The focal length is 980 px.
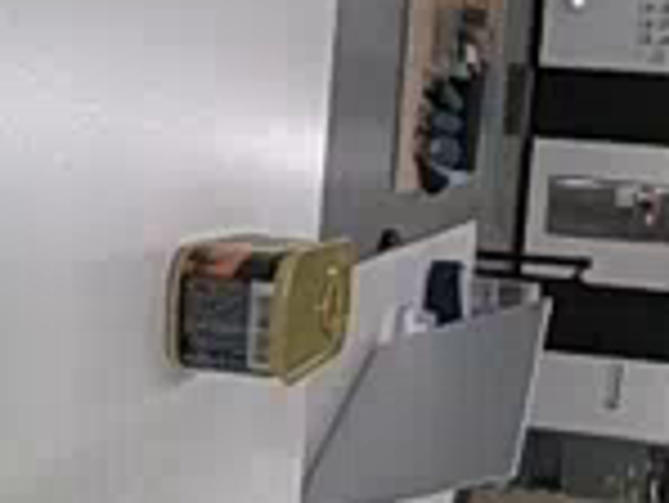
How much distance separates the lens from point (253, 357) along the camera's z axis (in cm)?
37.8

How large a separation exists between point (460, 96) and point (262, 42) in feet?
15.248

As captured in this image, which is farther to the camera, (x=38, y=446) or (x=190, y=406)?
(x=190, y=406)

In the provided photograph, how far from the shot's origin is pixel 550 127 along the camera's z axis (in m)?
10.097

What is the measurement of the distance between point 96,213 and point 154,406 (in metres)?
0.093

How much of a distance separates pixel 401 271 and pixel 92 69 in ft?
3.640

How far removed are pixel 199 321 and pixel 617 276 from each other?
10.019m

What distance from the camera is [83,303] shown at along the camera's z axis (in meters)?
0.338

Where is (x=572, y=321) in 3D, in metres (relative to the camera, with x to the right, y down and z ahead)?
(2.527, 0.736, 10.096)

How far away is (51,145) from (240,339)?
0.107 meters

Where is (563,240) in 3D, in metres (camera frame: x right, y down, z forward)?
(2.435, -0.120, 10.100)

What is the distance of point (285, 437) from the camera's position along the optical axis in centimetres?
55.8

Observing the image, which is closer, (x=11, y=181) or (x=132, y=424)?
(x=11, y=181)

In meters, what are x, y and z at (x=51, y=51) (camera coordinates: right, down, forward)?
(-0.085, -0.061, 0.306)

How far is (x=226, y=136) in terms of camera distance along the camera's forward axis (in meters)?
0.442

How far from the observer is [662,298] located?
9795 mm

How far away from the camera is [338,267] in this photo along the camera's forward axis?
0.430 meters

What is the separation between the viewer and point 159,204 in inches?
15.18

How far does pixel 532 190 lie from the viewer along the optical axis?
10190mm

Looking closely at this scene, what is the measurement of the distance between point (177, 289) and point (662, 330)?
396.25 inches
